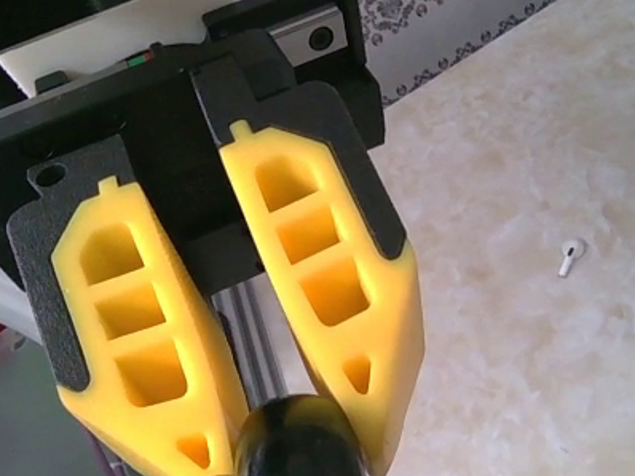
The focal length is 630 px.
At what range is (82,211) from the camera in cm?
11.5

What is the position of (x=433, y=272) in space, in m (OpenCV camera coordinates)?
(0.102, 0.031, 0.555)

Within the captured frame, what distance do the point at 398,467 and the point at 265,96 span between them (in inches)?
15.51

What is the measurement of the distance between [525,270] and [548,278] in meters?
0.020

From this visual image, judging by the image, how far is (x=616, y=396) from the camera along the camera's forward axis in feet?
1.370

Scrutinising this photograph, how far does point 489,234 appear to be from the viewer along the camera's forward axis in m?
0.552

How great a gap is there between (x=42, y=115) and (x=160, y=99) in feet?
0.078

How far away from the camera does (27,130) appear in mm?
125

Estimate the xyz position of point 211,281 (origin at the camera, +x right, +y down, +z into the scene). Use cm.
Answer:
(-2.7, 1.1, 15.8)

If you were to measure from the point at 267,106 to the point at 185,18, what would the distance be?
32 mm

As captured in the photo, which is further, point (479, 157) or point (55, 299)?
point (479, 157)

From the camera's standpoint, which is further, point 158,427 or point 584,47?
point 584,47

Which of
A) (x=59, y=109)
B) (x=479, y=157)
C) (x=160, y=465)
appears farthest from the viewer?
(x=479, y=157)

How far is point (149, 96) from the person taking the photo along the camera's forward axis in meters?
0.130

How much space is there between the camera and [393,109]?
0.721 meters

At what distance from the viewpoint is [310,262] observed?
11.0cm

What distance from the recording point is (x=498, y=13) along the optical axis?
0.771 meters

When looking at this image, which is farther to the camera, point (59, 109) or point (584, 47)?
point (584, 47)

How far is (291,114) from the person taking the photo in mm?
121

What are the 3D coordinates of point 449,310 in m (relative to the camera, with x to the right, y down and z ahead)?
(0.109, 0.061, 0.522)

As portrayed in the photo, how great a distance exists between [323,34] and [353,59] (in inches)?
0.40

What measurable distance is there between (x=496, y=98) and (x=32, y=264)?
1.994ft

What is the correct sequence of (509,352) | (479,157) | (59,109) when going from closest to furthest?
(59,109)
(509,352)
(479,157)
